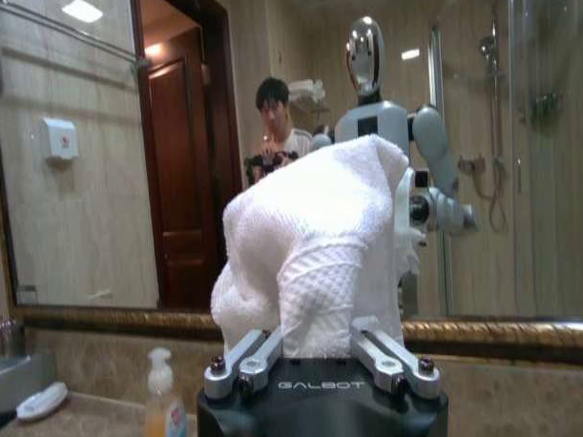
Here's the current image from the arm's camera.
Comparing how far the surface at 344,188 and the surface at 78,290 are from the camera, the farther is the surface at 78,290.
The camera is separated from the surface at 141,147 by 147.8 cm.
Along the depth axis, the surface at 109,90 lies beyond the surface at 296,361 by 119.6 cm.
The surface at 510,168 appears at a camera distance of 243.3 cm.
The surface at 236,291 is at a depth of 21.4 cm.
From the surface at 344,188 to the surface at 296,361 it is 8.4 cm.
